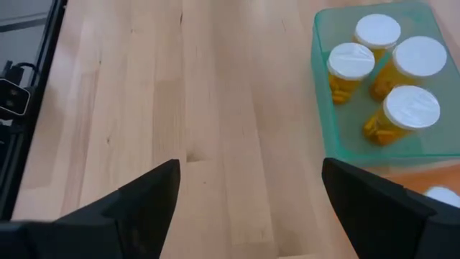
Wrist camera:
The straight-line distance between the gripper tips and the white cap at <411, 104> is 195 millimetres.
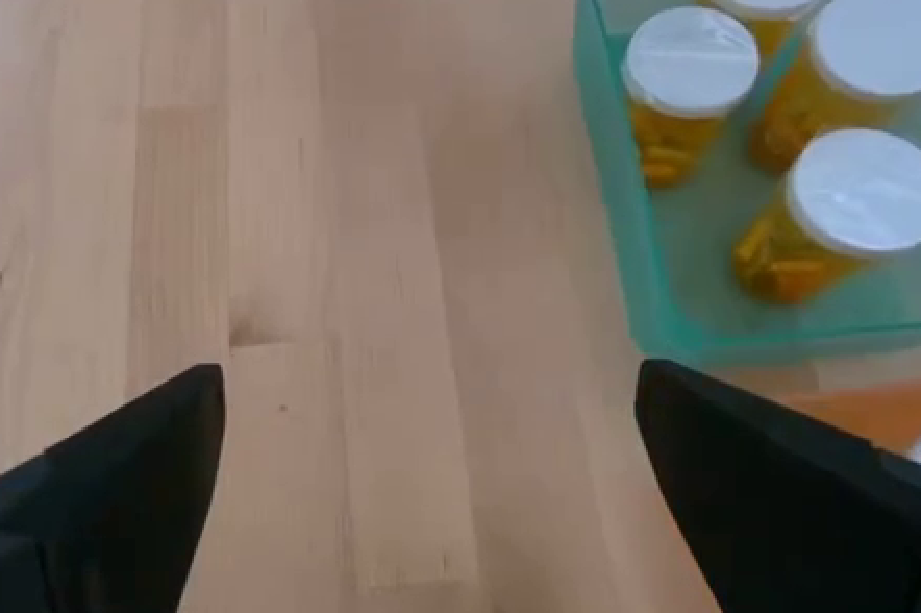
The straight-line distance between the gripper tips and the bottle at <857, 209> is 187 millimetres.
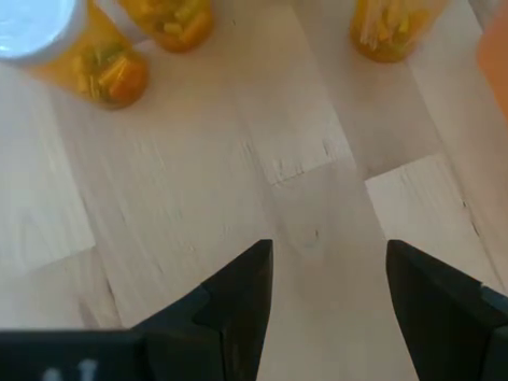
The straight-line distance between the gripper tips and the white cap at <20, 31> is 129 millimetres.
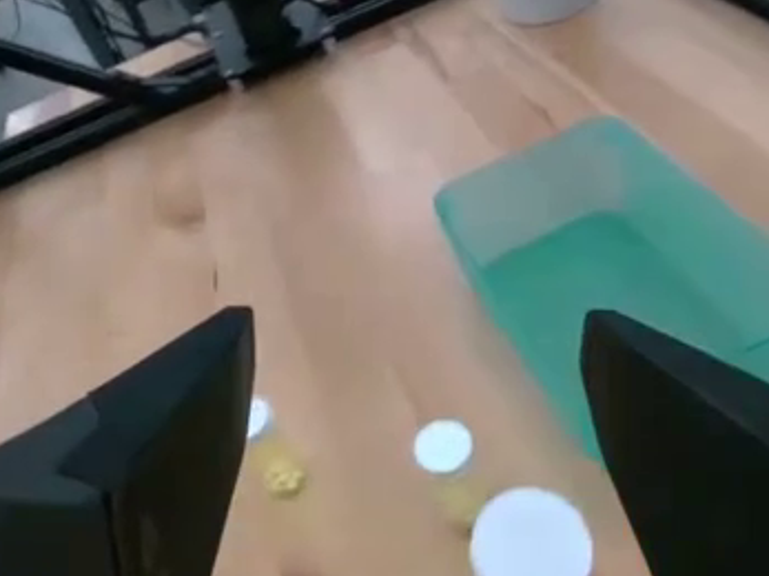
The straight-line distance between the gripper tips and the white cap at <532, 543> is 191 millimetres.
